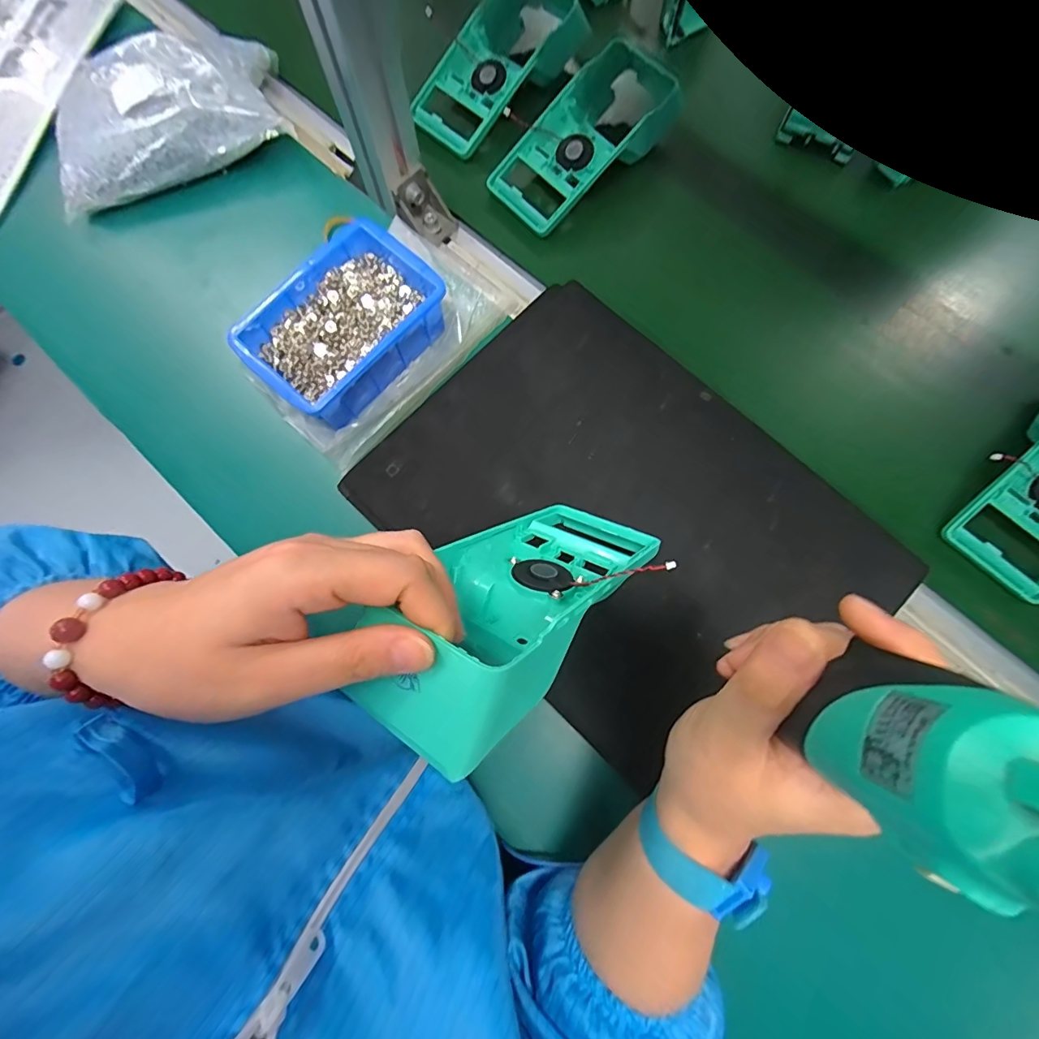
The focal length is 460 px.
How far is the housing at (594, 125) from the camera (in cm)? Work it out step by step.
Endpoints: (661, 62), (517, 217)
Physical size ~ 19.4 cm
Size in pixels = sqrt((661 - 517)**2 + (217 - 62)**2) = 212 px
Depth = focal length * physical size / size in pixels = 460 * 19.4 / 212 = 42.1 cm
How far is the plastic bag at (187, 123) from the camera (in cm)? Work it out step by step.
Endpoints: (56, 142), (273, 66)
Physical size ~ 21.7 cm
Size in pixels = sqrt((273 - 56)**2 + (142 - 66)**2) = 230 px
Depth = focal length * physical size / size in pixels = 460 * 21.7 / 230 = 43.4 cm
